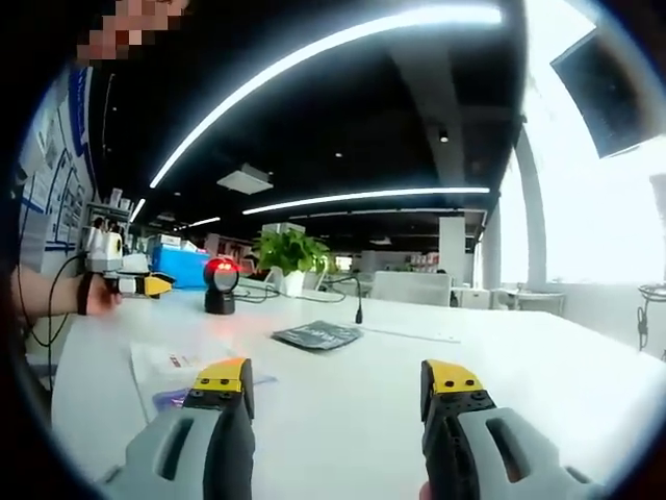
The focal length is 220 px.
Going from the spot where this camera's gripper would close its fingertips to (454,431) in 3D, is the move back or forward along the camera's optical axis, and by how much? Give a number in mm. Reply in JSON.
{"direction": "back", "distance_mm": 81}

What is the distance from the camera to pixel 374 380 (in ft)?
0.765

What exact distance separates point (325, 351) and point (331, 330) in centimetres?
10.6

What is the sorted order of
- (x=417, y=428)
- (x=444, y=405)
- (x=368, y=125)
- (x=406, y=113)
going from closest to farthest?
(x=444, y=405), (x=417, y=428), (x=406, y=113), (x=368, y=125)

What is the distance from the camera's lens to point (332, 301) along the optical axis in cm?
88.5

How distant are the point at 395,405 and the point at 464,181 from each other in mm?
4182

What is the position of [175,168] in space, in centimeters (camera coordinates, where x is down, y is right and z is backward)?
(-186.4, -357.0, -330.1)

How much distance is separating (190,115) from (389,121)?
108.31 inches

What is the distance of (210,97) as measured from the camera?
1794 mm

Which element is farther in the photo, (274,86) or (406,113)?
(406,113)

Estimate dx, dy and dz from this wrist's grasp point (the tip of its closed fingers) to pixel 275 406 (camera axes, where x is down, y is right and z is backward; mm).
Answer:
(77, -74, -28)

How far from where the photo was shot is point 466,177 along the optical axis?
329.4cm

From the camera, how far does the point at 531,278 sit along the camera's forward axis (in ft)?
5.766

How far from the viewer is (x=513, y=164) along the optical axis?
2297 millimetres

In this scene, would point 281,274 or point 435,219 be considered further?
point 435,219

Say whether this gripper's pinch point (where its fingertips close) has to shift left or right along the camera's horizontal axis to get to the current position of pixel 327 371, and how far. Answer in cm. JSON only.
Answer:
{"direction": "left", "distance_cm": 3.5}

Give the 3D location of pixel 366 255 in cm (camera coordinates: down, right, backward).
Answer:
(-4.0, 50.3, -535.2)

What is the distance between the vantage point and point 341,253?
213.55 inches

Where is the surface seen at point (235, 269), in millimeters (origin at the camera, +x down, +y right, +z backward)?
(30, -274, -500)

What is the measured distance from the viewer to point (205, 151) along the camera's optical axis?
2.973 metres

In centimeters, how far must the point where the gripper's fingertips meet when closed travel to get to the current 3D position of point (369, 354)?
22.2

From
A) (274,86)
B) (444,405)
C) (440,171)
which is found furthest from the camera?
(440,171)

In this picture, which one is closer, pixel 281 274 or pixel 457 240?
pixel 281 274

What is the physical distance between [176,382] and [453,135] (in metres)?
3.276

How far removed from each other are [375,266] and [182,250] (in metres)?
4.800

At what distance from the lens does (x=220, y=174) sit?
375.8cm

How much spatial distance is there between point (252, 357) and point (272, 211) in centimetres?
542.6
